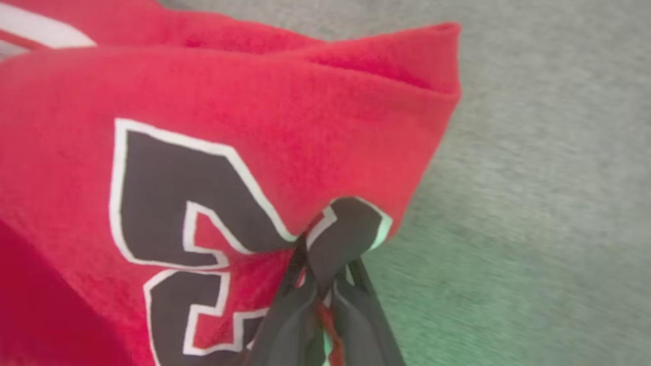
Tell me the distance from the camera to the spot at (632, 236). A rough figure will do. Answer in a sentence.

Its depth is about 0.11m.

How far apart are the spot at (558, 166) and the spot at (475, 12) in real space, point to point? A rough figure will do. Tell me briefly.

Somewhere around 0.07m.

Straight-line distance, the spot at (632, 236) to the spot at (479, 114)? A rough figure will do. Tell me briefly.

Roughly 0.07m in a straight line.

